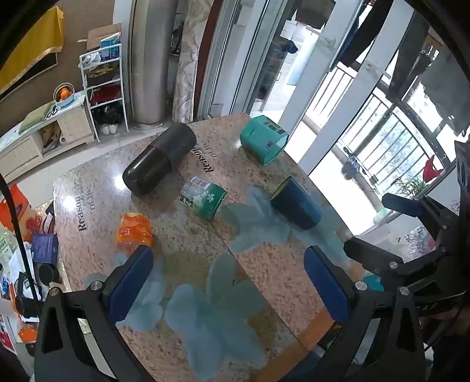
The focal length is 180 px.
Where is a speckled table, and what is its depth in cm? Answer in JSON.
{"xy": [181, 235], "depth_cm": 32.7}
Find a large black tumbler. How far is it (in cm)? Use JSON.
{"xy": [160, 163], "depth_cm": 32.8}
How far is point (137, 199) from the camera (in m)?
0.340
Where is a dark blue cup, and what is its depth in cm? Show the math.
Position in the image: (297, 204)
Edges: (286, 218), (309, 193)
Apparent size = sqrt((309 - 286)**2 + (218 - 193)**2) = 34 px
Actual size ~ 7.6 cm
Depth = focal length * actual size / apparent size = 180 * 7.6 / 34 = 40.2 cm
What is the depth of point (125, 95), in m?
1.184
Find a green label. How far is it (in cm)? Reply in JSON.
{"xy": [204, 198], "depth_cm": 31.3}
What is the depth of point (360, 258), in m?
0.104
